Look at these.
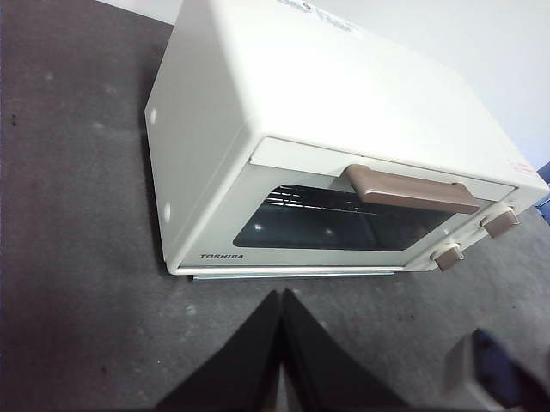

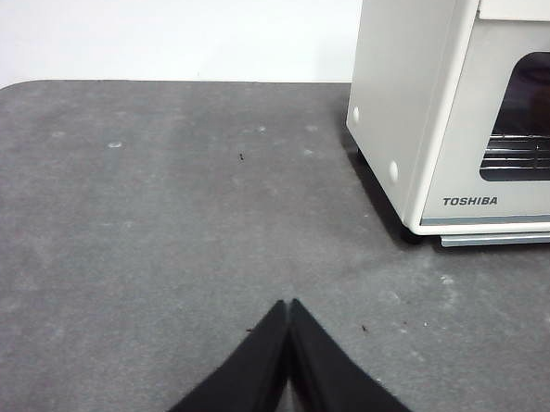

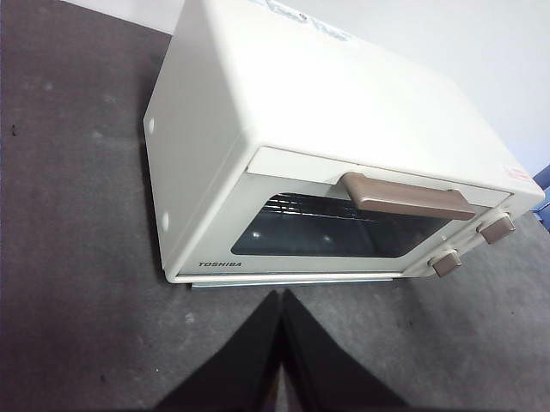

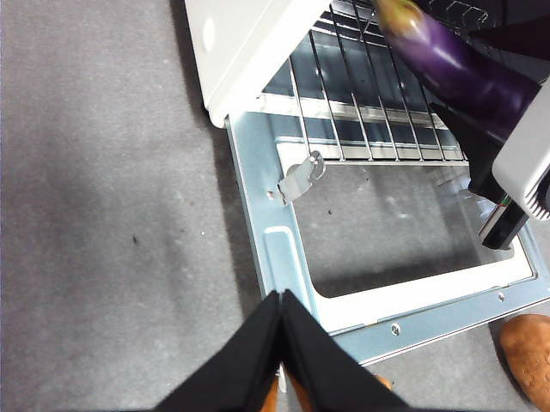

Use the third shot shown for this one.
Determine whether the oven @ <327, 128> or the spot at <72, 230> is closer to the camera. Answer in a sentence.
The oven @ <327, 128> is nearer the lens.
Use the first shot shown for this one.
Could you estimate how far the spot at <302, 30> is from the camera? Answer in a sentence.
The depth is 343 mm.
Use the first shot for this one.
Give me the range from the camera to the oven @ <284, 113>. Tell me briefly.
Roughly 243 mm.
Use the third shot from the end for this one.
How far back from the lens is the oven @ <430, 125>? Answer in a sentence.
It's 275 mm away.
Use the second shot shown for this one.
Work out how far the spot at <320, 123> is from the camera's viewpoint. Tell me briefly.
Estimated at 579 mm.
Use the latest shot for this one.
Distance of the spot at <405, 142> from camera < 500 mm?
Yes.
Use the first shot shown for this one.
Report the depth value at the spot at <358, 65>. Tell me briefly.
About 357 mm from the camera.
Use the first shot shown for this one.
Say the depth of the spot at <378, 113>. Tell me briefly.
Roughly 313 mm from the viewpoint.
